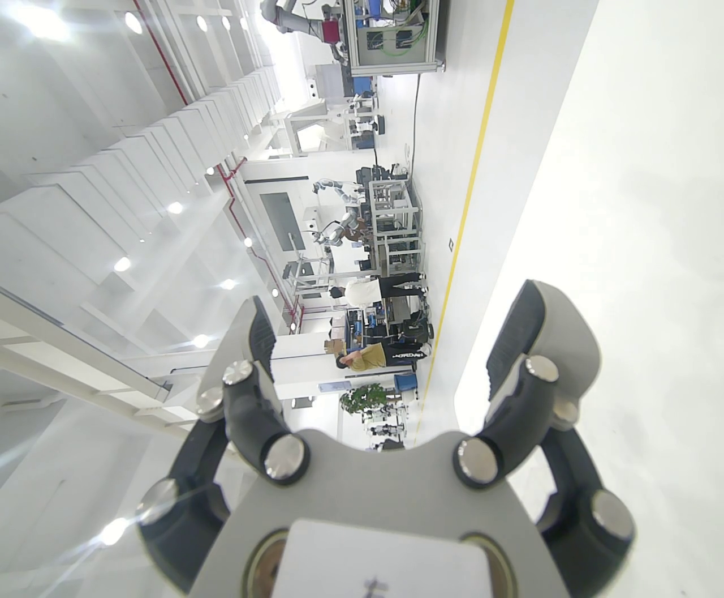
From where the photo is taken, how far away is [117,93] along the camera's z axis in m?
3.885

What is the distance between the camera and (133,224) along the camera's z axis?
354.4 cm

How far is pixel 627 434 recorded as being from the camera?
237 mm

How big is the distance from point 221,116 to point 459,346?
6051 millimetres

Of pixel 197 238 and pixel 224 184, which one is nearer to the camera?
pixel 197 238

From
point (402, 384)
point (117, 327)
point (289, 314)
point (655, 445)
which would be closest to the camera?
point (655, 445)

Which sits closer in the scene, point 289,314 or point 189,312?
point 189,312

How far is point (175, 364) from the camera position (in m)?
5.233

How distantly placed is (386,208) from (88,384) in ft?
18.257

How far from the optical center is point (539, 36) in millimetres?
1229

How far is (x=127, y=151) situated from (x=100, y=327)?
104.57 inches

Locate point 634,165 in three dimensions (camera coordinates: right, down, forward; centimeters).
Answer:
(21.8, -9.9, 21.9)

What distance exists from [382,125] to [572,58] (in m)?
6.122

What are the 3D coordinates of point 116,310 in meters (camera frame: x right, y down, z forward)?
(-4.186, 0.485, 3.952)

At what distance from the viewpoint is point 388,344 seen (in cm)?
468.4

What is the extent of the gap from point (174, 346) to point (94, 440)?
1.719 m

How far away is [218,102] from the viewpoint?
488.3 centimetres

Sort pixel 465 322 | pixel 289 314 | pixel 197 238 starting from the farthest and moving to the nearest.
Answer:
pixel 289 314
pixel 197 238
pixel 465 322

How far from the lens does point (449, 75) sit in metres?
2.439

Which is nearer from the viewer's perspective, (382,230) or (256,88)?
(382,230)

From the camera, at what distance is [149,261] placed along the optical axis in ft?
14.689

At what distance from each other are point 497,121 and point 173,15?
255.42 inches

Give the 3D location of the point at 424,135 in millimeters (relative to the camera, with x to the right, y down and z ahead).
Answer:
(556, -1975, 3433)
